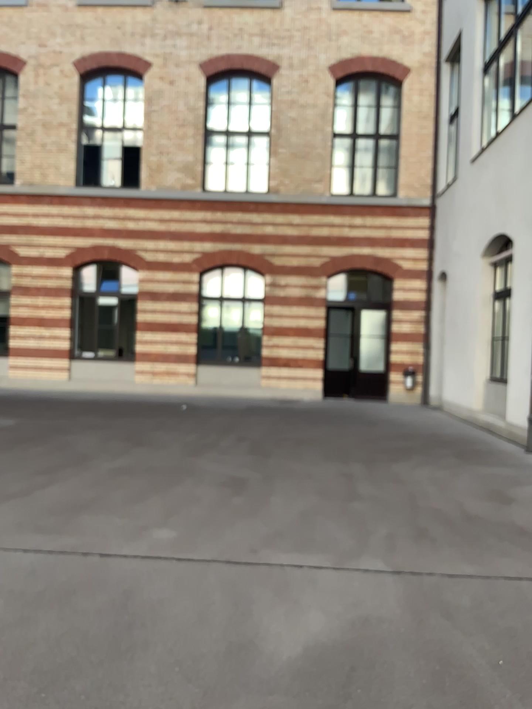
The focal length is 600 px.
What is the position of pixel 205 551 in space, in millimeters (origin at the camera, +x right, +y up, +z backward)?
(-391, -1252, -3781)

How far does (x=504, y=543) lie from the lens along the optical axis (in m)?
4.19

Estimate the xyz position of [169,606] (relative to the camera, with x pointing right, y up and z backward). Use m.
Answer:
(-0.49, -1.27, -2.99)

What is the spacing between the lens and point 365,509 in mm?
4809

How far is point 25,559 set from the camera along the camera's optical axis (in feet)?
11.5

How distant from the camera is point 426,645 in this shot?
2727mm

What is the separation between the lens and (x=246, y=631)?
9.16 feet

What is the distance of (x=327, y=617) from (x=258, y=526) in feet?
4.64

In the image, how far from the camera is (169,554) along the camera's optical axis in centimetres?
369

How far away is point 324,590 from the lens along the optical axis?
3285 millimetres

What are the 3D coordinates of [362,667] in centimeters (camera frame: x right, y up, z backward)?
(40, -133, -254)

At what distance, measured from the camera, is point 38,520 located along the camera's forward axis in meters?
4.12

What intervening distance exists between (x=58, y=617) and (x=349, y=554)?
1825 millimetres

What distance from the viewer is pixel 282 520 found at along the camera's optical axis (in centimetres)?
447
